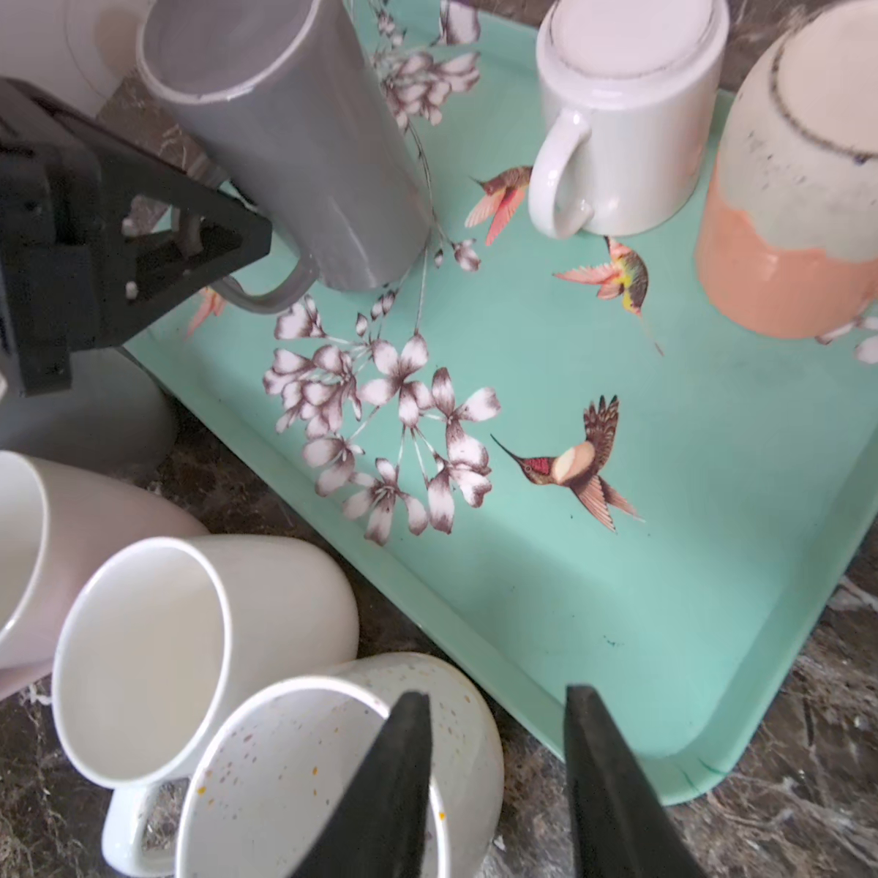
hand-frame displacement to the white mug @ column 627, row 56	57 mm right, 127 mm up, 187 mm forward
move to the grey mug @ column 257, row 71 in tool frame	79 mm left, 115 mm up, 138 mm forward
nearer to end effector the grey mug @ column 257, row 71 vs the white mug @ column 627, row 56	the grey mug
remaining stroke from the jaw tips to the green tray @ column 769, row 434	142 mm
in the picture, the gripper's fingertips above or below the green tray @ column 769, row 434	below
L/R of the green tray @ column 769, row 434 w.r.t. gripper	right
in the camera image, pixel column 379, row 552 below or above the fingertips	above
